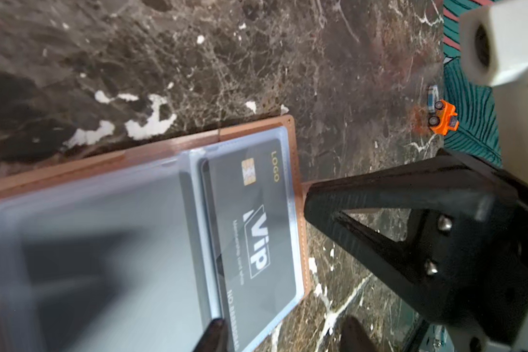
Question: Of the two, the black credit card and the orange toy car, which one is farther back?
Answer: orange toy car

